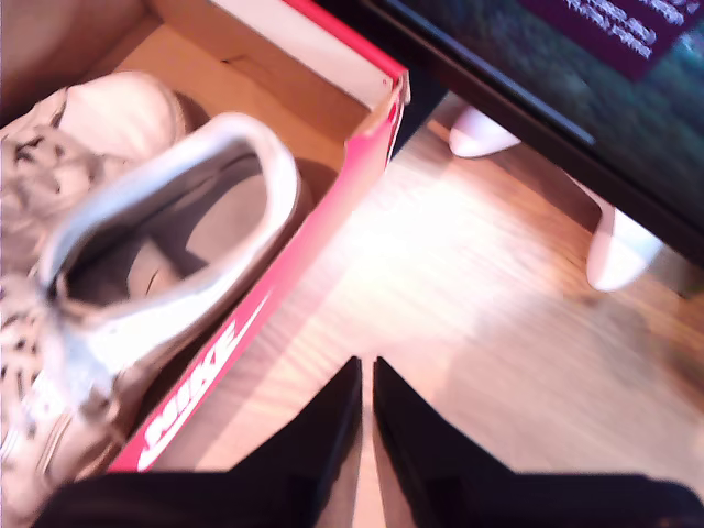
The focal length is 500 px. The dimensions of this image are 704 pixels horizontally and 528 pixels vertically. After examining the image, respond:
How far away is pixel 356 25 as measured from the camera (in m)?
0.247

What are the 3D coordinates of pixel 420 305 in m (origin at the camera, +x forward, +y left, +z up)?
(0.325, -0.040, -0.027)

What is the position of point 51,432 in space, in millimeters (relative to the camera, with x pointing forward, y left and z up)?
(234, 143, -79)

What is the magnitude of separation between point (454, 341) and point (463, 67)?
0.168 meters

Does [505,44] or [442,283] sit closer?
[505,44]

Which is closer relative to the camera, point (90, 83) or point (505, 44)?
point (505, 44)

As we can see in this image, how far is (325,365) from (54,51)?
0.253 meters

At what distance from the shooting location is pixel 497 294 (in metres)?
0.332

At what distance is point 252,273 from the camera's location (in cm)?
24.5

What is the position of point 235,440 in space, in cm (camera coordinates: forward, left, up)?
(29.5, 7.2, -10.4)

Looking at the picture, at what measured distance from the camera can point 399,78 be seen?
0.228 meters

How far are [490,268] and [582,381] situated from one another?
92 mm

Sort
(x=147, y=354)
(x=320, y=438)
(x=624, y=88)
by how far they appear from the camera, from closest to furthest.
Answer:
(x=320, y=438), (x=624, y=88), (x=147, y=354)

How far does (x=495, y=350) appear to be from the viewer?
0.322 metres

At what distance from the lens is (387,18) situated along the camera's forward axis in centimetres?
23.4

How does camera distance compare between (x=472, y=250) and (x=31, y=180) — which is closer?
(x=31, y=180)

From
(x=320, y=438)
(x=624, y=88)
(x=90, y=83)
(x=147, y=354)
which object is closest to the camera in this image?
(x=320, y=438)

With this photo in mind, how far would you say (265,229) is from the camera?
0.240 meters

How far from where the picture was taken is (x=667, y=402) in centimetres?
32.3

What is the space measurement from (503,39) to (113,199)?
7.23 inches

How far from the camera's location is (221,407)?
11.76 inches

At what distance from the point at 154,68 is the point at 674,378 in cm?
40.3
